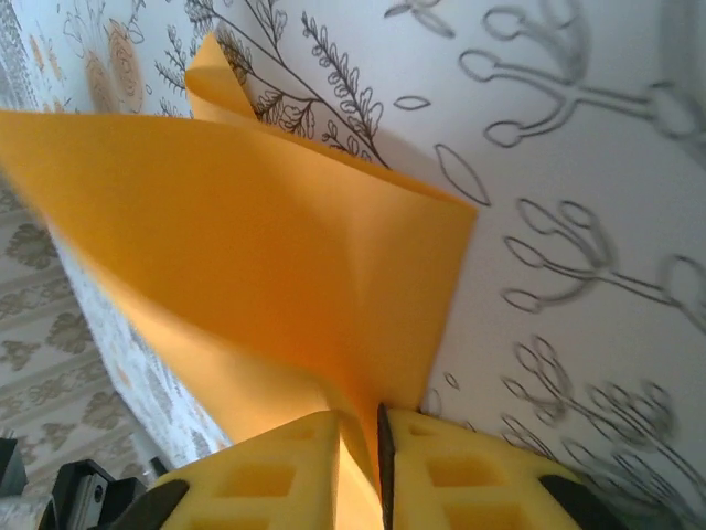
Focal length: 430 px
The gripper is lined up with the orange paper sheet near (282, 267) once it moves 2 centimetres to the left and 3 centimetres up.
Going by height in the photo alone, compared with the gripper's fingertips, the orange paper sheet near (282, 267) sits higher.
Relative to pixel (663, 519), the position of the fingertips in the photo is higher.
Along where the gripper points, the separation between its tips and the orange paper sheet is 1 centimetre.
